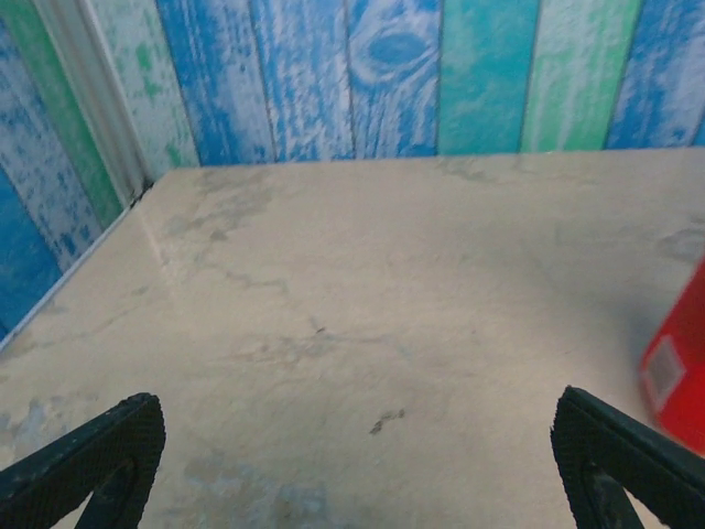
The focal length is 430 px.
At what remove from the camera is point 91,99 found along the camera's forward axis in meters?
0.460

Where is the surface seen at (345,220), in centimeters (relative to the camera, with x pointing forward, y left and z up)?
(38.9, 0.8, 4.0)

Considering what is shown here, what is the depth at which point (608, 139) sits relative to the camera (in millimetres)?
483

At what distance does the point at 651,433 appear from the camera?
72mm

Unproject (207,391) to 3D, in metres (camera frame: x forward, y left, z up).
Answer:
(0.248, 0.085, -0.073)

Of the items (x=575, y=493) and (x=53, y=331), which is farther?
(x=53, y=331)

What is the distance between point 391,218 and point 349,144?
0.160m

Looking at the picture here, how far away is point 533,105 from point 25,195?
51.4 cm

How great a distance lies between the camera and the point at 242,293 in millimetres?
316

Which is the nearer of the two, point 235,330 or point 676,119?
point 235,330

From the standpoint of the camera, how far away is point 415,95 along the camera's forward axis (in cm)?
47.0

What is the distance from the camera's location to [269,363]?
26.2cm

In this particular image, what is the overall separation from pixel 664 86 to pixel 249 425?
520 mm

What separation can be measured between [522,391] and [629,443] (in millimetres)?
172

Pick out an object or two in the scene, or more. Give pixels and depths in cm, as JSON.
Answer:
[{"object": "plank wall", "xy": [397, 77], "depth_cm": 46.0}]

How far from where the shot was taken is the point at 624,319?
0.887 ft

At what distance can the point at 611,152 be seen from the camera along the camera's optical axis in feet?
1.525

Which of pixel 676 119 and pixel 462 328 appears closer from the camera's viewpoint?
pixel 462 328
